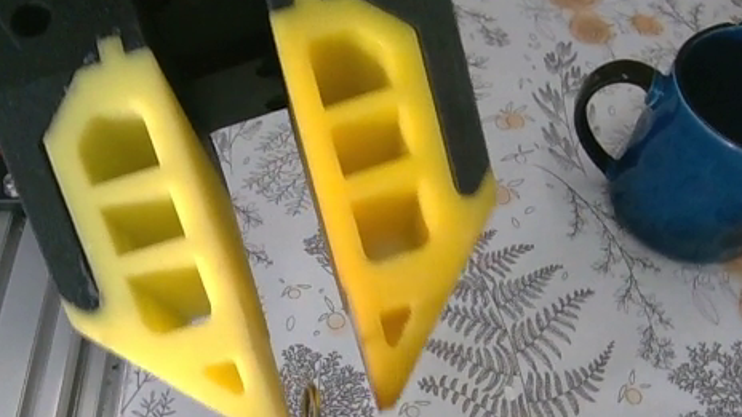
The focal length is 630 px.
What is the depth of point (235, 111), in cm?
14.4
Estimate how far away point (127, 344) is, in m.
0.09
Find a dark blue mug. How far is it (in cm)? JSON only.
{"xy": [707, 174], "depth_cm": 27.2}
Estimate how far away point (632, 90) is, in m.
0.39
